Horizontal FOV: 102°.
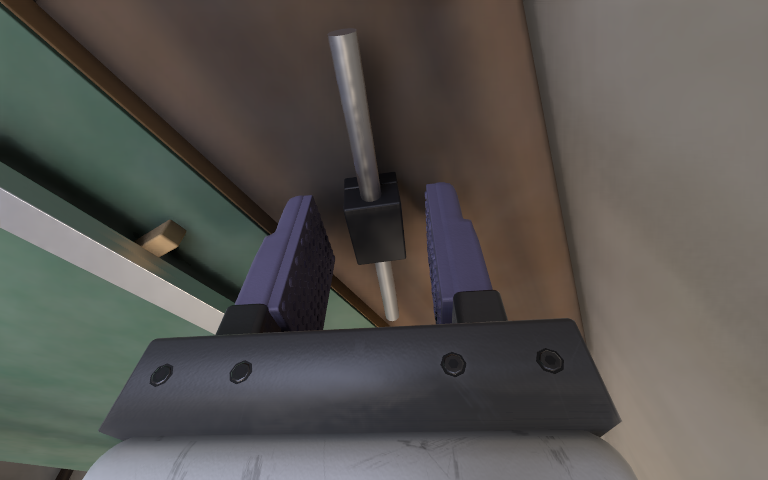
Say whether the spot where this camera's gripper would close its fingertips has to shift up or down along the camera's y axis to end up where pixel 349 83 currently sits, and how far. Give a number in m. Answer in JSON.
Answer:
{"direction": "up", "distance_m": 0.038}

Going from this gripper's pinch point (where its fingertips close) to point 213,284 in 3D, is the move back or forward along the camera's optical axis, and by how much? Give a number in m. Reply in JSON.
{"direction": "forward", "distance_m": 0.024}

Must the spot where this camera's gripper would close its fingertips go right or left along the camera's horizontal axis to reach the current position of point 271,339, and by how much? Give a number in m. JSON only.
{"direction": "left", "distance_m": 0.021}

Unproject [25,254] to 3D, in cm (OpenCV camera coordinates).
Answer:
(-15.4, 0.6, 13.3)

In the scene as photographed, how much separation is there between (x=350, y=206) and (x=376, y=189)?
0.038 ft

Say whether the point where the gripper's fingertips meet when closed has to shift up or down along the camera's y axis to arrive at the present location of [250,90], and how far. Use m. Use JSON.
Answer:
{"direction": "up", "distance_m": 0.045}

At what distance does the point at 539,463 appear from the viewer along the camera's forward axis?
0.047 m

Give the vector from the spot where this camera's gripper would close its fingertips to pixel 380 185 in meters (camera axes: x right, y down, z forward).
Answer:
(0.002, -0.016, -0.006)

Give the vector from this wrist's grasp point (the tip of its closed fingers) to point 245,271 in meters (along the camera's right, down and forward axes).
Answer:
(-0.063, 0.021, 0.019)

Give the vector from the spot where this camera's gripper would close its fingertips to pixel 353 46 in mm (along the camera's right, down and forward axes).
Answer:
(-5, -46, -48)

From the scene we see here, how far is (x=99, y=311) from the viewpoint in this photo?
0.164 metres

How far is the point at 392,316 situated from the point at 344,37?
135mm

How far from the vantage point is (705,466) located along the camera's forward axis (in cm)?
12.3

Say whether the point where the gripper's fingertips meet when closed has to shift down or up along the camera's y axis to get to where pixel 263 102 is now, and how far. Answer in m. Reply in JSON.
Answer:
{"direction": "up", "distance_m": 0.042}

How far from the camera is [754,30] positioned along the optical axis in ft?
0.129

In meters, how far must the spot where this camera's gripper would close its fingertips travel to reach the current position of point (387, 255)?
0.014

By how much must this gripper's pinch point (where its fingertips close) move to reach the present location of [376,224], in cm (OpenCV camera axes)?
(0.1, 0.0, -0.9)

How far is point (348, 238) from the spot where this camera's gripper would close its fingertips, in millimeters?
30

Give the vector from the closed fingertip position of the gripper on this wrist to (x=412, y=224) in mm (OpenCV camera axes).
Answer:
(18, -1, 22)
